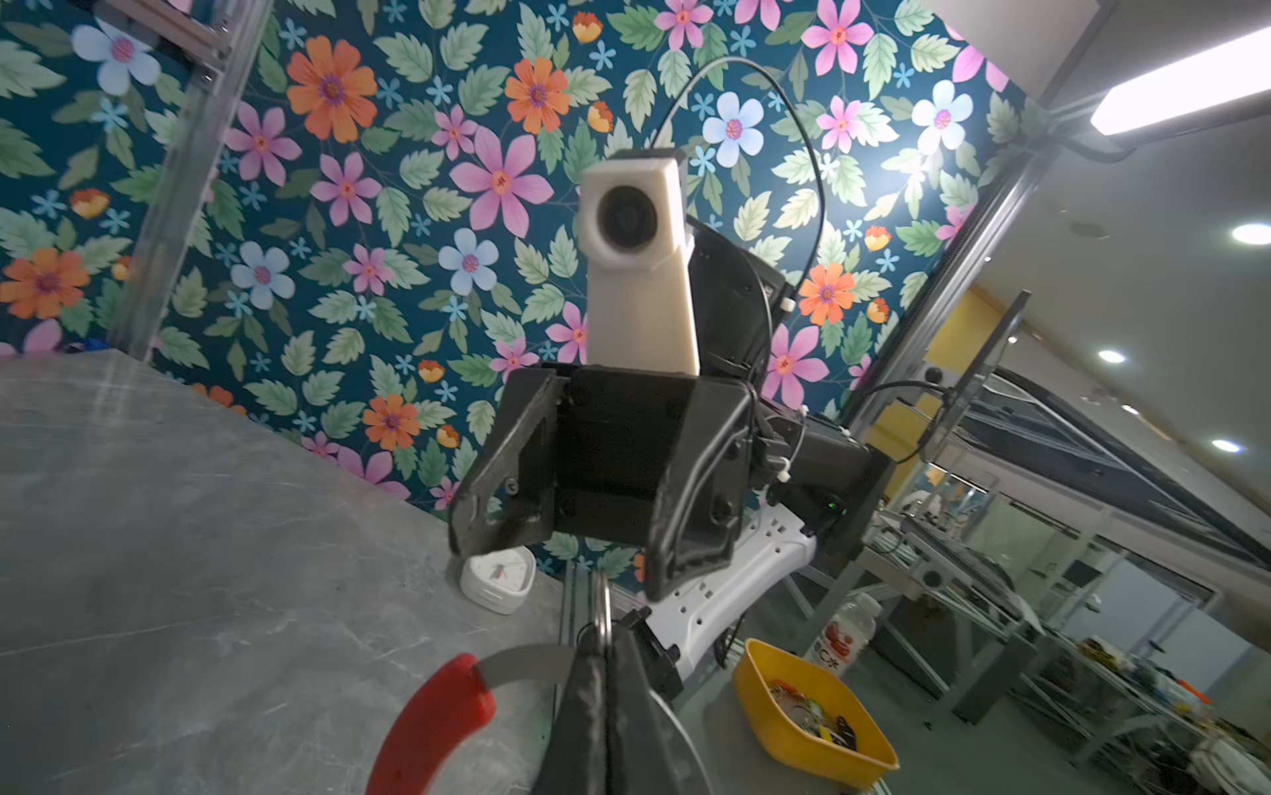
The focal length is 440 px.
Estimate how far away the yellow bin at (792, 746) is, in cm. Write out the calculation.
Actual span: about 25.6 cm
Opposite edges: (733, 684), (897, 758)
Span in the image = sqrt((897 - 733)^2 + (758 - 684)^2) = 180 px
Depth = focal length * actual span / span in the image = 440 * 25.6 / 180 = 62.6 cm
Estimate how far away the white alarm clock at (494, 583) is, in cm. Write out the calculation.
Actual span: about 9.4 cm
Opposite edges: (461, 590), (533, 576)
Span in the image = sqrt((533 - 461)^2 + (590 - 576)^2) = 73 px
Depth = focal length * actual span / span in the image = 440 * 9.4 / 73 = 56.7 cm
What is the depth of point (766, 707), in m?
0.623
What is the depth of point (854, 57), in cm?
62.0
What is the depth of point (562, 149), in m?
0.631
